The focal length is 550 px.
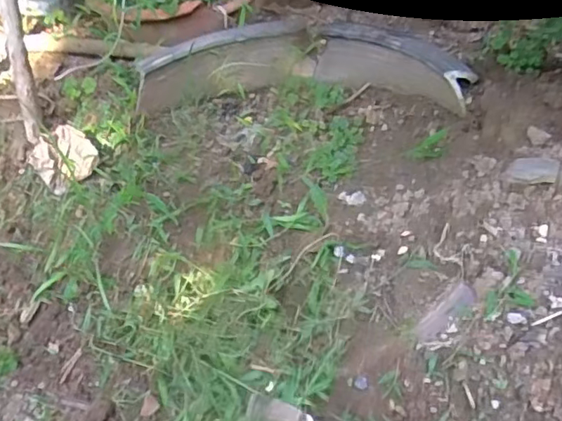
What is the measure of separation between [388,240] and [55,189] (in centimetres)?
54.2

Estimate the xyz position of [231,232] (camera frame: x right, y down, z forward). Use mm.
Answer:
(-74, 33, 827)

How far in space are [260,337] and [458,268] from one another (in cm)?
26.2

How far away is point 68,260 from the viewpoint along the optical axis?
2.591 feet

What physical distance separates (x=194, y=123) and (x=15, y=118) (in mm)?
350

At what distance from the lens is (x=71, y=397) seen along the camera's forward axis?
2.183ft

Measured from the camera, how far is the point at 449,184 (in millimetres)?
759

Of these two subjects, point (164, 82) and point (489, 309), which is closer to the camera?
point (489, 309)

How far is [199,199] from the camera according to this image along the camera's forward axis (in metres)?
0.903

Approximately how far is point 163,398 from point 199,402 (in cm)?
4.9

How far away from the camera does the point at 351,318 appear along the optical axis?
2.261 ft

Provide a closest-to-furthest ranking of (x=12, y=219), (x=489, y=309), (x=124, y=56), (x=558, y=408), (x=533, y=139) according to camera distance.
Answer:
1. (x=558, y=408)
2. (x=489, y=309)
3. (x=533, y=139)
4. (x=12, y=219)
5. (x=124, y=56)

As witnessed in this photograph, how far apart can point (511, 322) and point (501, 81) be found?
1.317ft

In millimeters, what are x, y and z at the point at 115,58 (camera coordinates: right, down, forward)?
(-357, -328, 1191)

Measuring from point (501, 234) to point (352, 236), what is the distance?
19.6 centimetres

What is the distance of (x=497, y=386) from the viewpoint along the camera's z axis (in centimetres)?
60.5

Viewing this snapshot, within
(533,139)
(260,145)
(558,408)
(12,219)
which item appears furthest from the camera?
(260,145)

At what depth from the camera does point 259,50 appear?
1.109 metres

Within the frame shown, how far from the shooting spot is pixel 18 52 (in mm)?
992

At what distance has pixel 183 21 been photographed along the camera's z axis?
1.173 metres

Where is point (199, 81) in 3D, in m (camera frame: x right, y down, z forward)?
(-0.160, -0.253, 1.083)

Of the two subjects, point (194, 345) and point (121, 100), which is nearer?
point (194, 345)

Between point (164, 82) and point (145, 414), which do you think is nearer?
point (145, 414)
